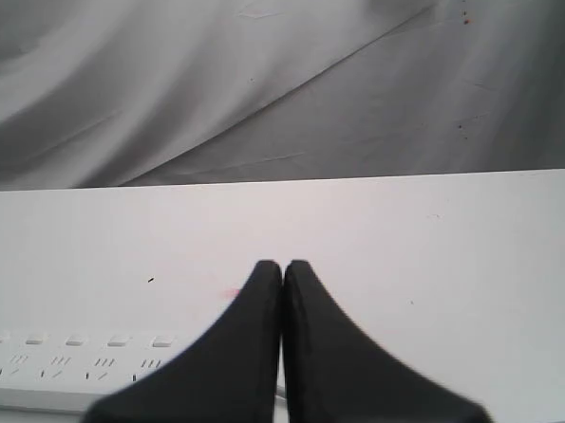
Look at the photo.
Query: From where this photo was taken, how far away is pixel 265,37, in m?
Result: 1.118 meters
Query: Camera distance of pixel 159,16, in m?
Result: 1.137 meters
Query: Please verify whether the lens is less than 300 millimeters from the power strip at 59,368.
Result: nope
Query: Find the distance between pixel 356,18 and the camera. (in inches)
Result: 41.9 inches
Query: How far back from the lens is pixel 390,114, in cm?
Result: 115.4 centimeters
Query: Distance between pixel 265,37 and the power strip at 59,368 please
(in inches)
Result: 36.3 inches
